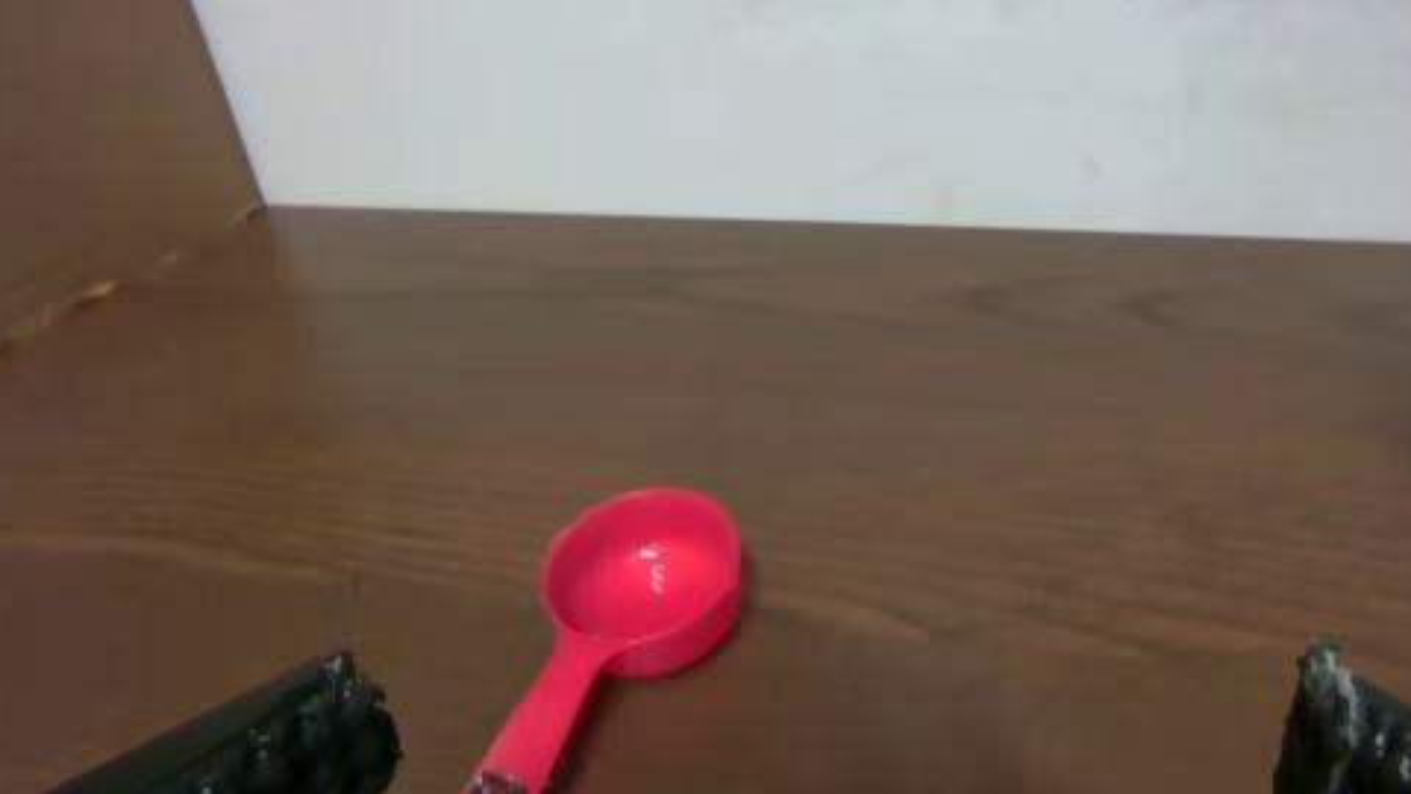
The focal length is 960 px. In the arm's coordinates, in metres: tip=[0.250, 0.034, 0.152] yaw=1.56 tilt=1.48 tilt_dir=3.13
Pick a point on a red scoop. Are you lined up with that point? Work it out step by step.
Red scoop: at (642, 580)
Going straight down, the gripper lands: below the image
Gap right in the image ≈ -0.074 m
Gap up in the image ≈ 0.183 m
Image right, in the arm's axes = (cos(yaw), sin(yaw)) = (cos(1.56), sin(1.56)) = (0.011, 1.000)
Image up, in the arm's axes = (-sin(yaw), cos(yaw)) = (-1.000, 0.011)
Move = gap right · image right + gap up · image up = -0.074 · (0.011, 1.000) + 0.183 · (-1.000, 0.011) = (-0.184, -0.072) m
New position = tip + move = (0.250, 0.034) + (-0.184, -0.072) = (0.066, -0.038) m
Distance to move = √((-0.184)² + (-0.072)²) = 0.198 m
Lined up (within 0.02 m)? 0.198 ≥ 0.02, so no
